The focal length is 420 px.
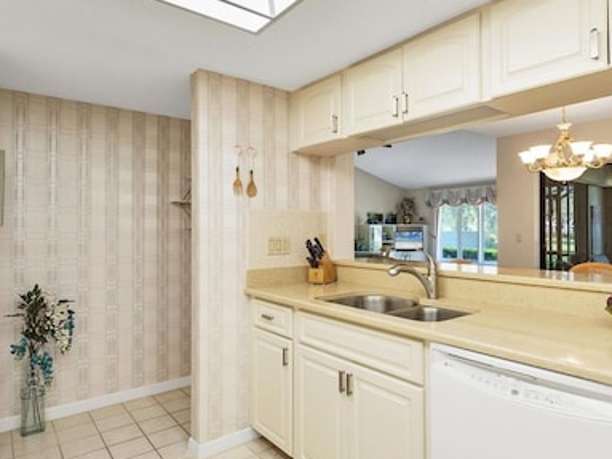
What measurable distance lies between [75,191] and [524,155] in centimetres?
334

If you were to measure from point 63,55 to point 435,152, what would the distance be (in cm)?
553

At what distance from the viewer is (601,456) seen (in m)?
1.02

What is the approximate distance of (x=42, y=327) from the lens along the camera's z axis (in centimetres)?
285

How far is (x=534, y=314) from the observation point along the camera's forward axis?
1.67 m

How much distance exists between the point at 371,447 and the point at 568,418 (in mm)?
838

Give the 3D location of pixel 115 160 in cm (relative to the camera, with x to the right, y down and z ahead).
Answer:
(-140, -52, 322)

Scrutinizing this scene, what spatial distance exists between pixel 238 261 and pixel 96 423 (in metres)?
1.49

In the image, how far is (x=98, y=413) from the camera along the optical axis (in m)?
3.07

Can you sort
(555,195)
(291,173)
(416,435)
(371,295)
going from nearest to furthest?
(416,435)
(371,295)
(291,173)
(555,195)

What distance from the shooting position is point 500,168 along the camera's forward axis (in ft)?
16.0

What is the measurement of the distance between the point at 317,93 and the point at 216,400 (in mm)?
1859

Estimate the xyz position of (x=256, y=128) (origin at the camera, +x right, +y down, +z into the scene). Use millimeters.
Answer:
(-295, -625, 2603)

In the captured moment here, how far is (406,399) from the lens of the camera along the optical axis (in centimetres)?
155

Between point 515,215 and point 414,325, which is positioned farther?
point 515,215

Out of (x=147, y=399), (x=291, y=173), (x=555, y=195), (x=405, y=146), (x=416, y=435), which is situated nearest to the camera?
(x=416, y=435)

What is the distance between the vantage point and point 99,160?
316cm

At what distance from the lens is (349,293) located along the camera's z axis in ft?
7.62

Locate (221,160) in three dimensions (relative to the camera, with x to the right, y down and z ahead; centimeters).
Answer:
(-48, -40, 246)

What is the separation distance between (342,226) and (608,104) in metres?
2.58

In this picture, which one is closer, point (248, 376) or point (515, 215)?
point (248, 376)

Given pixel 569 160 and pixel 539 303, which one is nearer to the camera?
pixel 539 303

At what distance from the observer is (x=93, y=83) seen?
105 inches
